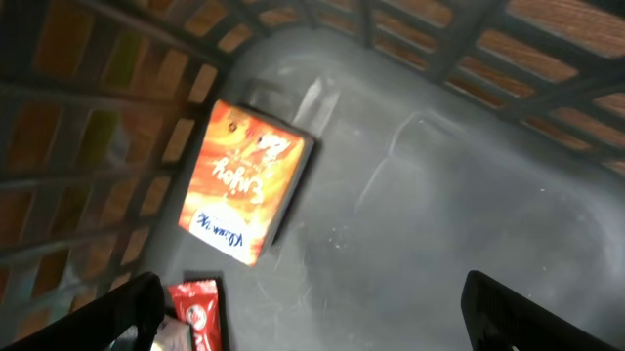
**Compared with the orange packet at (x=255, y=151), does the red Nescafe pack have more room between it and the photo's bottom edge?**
no

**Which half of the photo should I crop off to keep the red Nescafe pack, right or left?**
right

